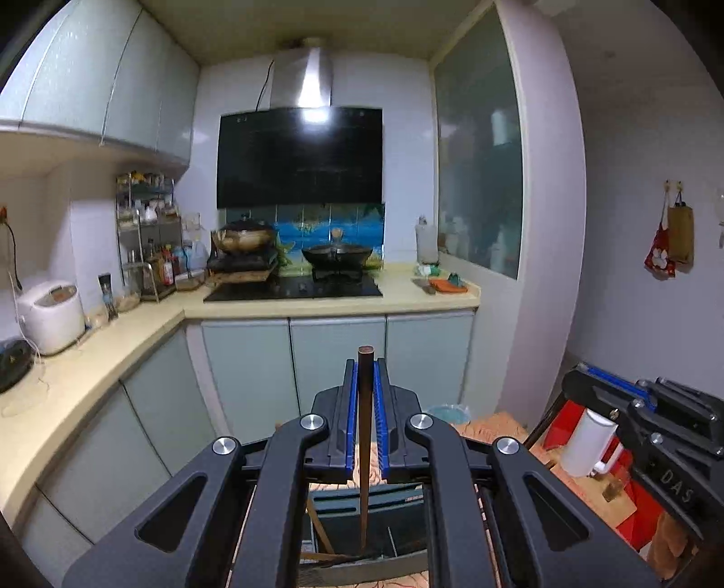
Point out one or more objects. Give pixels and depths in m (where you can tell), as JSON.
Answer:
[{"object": "smooth brown wooden chopstick", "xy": [364, 434]}, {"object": "glossy black range hood panel", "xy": [299, 156], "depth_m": 1.226}]

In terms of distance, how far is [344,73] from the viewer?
47.15 inches

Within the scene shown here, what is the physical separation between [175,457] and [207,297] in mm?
670

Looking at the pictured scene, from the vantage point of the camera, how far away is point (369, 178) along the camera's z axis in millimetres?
1312

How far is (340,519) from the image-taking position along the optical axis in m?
0.210

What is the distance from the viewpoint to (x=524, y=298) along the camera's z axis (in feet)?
2.622

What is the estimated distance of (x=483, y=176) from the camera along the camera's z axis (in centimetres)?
96.7

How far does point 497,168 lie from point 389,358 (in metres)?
0.860

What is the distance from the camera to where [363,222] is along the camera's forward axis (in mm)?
1487

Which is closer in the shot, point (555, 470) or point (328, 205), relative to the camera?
point (555, 470)

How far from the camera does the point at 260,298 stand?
3.465 ft

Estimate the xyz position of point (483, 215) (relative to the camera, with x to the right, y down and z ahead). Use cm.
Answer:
(49.6, -34.4, 102.5)

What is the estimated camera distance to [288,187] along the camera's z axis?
127.2 cm

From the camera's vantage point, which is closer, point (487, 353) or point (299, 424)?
point (299, 424)

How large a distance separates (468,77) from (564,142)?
1.891ft

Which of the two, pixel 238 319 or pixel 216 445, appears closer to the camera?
pixel 216 445

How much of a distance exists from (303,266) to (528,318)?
115.3 centimetres

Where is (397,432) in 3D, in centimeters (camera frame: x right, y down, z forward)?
(1.1, 4.0, 7.7)
